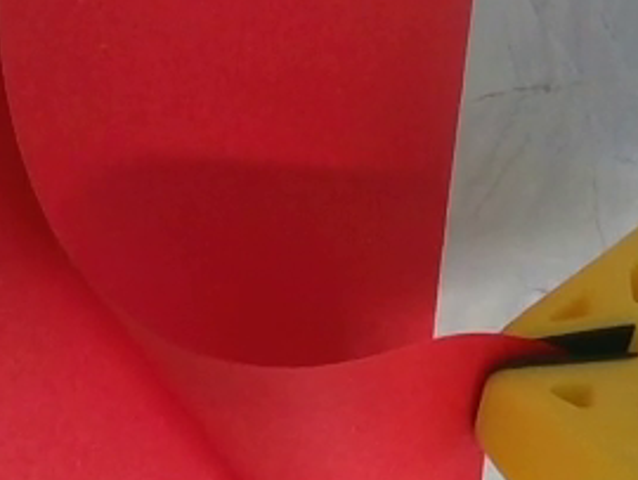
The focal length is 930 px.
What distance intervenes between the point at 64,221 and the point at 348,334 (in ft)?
0.215

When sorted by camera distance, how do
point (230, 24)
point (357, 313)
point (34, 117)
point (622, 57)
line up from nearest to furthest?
point (34, 117) < point (230, 24) < point (357, 313) < point (622, 57)

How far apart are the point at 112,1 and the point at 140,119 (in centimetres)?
1.7

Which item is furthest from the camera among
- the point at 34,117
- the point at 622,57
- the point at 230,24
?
the point at 622,57

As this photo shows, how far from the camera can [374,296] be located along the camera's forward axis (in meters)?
0.177

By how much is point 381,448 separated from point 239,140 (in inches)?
2.09

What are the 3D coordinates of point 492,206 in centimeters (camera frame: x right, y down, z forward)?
(3.5, -0.7, 19.9)

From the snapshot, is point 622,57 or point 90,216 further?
point 622,57

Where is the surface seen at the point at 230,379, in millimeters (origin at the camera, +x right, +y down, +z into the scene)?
(-13, 20, 134)

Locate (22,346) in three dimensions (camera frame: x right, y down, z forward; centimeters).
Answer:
(-4.1, 1.5, 12.4)

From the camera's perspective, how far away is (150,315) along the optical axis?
0.139 m

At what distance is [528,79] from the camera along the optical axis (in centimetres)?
19.9

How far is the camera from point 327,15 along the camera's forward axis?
15.4 centimetres

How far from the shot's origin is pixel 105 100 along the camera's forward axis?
12.7 cm

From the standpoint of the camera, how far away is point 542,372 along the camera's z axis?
0.142 metres

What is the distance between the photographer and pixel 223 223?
14.6cm

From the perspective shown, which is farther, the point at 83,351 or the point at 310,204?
the point at 310,204

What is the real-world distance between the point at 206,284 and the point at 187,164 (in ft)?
0.065

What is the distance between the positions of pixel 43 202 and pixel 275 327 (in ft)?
0.168

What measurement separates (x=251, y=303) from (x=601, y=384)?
55mm

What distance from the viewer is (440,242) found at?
18.8 cm

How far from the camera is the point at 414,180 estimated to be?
0.585 ft
